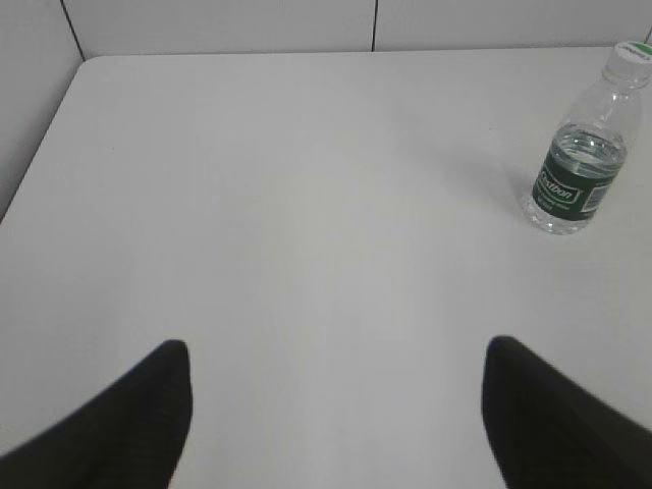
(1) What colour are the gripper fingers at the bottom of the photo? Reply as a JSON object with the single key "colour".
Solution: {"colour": "black"}
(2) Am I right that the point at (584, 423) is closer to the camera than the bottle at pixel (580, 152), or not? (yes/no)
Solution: yes
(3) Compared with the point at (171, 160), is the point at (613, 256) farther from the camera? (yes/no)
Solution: no
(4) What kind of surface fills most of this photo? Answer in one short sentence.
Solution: It is a plain, smooth white tabletop.
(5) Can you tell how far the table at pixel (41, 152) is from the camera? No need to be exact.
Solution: 22 inches
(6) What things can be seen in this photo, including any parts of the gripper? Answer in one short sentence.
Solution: A labelled plastic bottle stands on a white table, and two dark gripper fingers show at the bottom edge.
